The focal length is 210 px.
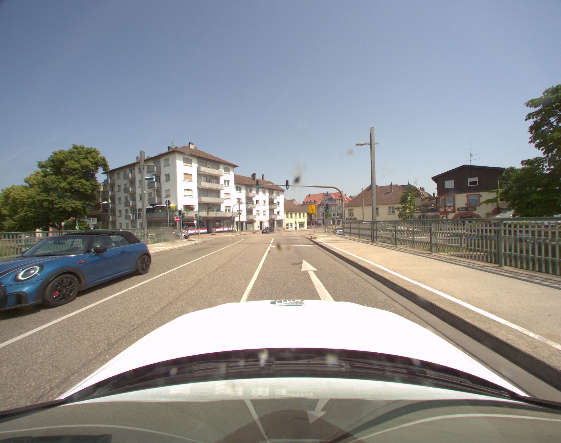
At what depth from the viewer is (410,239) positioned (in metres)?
9.39

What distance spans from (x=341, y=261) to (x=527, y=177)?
68.0 feet

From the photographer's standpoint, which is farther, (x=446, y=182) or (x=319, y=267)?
(x=446, y=182)

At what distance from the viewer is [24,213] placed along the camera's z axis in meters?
39.0

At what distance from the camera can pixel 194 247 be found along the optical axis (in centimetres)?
1503

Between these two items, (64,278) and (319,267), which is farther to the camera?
(319,267)

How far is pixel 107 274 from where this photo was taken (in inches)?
209

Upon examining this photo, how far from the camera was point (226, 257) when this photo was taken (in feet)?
31.0

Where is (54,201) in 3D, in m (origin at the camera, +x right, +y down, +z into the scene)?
(-41.12, -3.33, 37.50)

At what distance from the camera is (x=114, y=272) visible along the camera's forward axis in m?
5.53

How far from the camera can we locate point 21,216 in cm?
3985

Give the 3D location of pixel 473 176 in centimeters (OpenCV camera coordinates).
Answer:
(3161, -720, 3510)

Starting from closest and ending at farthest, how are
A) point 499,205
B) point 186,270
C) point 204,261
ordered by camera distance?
1. point 186,270
2. point 204,261
3. point 499,205

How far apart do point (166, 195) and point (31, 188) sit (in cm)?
2700

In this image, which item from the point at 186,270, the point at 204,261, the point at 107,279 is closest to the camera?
the point at 107,279

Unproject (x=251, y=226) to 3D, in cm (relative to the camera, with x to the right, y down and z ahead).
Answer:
(-863, 153, 5517)

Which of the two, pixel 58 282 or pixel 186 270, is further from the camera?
pixel 186 270

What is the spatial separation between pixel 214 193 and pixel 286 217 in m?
28.5

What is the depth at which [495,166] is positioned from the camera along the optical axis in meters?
33.0

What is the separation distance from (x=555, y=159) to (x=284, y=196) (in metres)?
54.2

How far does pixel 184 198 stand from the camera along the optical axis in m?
37.9

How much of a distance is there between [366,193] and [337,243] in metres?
48.3

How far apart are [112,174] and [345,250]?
5926cm
